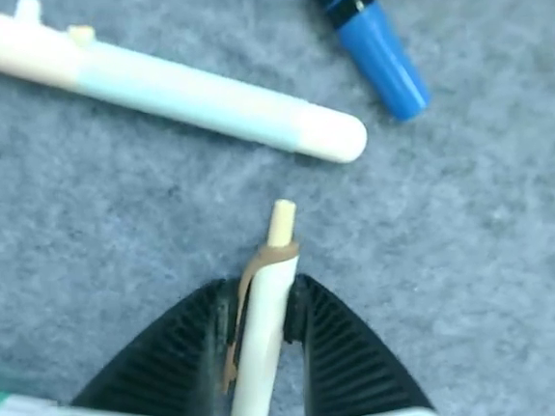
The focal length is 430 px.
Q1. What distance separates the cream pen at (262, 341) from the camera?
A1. 11 cm

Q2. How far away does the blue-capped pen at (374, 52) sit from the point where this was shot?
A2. 9 cm

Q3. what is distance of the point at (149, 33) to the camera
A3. 10 cm

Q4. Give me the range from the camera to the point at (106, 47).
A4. 9 cm

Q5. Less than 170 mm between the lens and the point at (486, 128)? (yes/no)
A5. yes

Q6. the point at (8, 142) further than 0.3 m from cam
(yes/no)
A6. no

